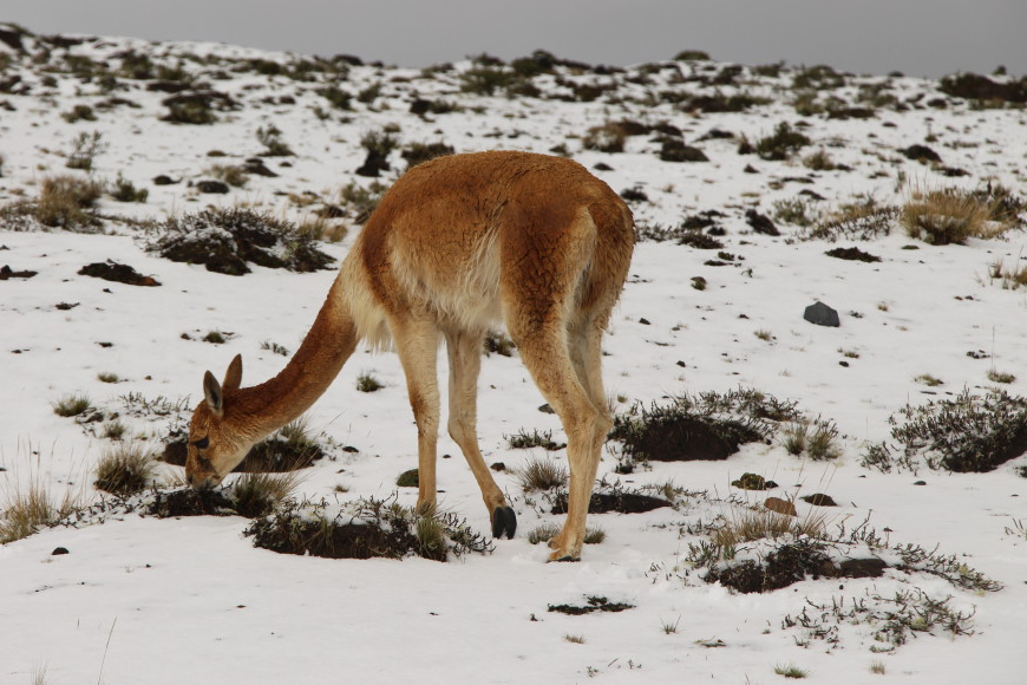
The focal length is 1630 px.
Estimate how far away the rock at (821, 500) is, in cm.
1015.6
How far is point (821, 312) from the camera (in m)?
17.766
